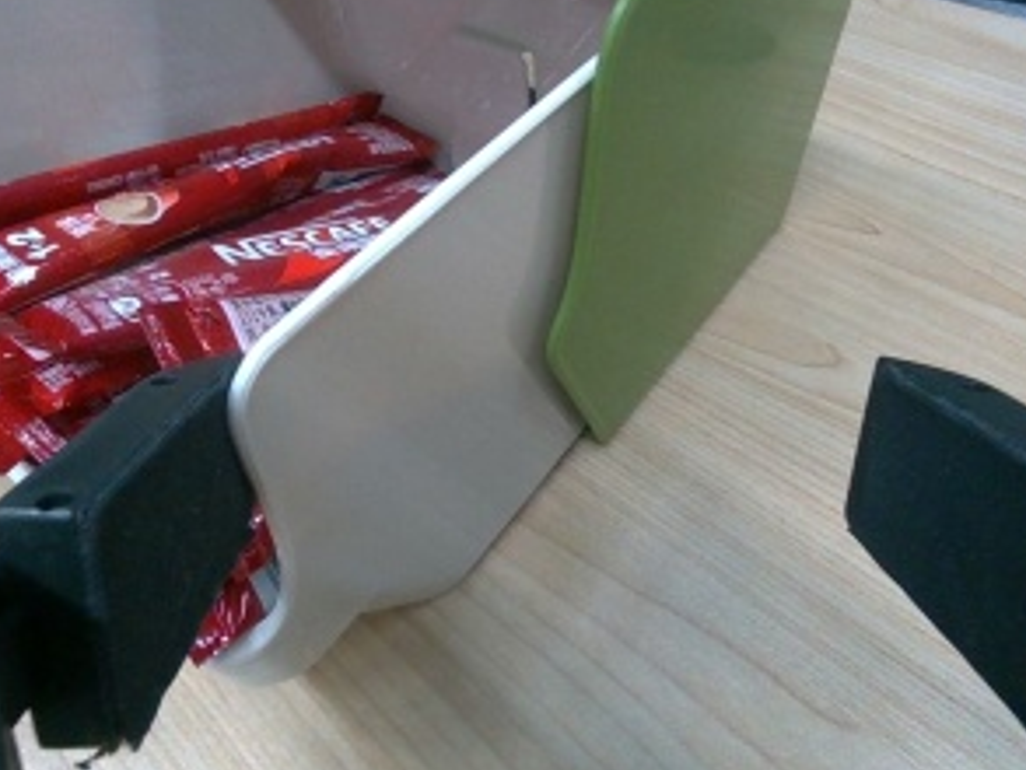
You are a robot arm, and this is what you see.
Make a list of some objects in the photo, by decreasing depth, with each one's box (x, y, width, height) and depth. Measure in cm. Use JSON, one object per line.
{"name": "red coffee sachet", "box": [140, 290, 172, 78], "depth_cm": 15.3}
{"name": "red coffee sachet", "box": [21, 350, 137, 66], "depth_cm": 14.8}

